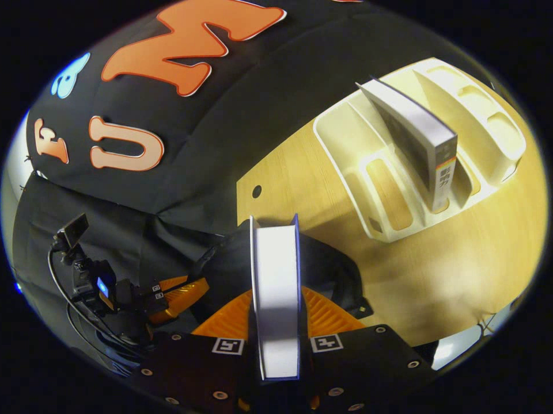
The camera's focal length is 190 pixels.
Operator: For this image, determine the depth of the cream bookshelf at (361,161). (Unit: cm) Answer in a sentence.
Robot: That's 39.5 cm.
Operator: Looking at this photo, would you say the spot at pixel (273,135) is nearer to the camera than the book at (276,288)?
Robot: no
Operator: Would you say the spot at pixel (239,339) lies more than 3 cm from where the camera is?
Robot: yes
Operator: Looking from the camera, how much further away is the spot at pixel (190,260) than the spot at pixel (405,193) (cm)? Tell me briefly.
Robot: 78.2 cm more distance.
Operator: Estimate the depth separation of the spot at pixel (159,153) relative to the spot at pixel (136,134). (Unit: cm) Tell me briefly.
Robot: 12.5 cm farther.
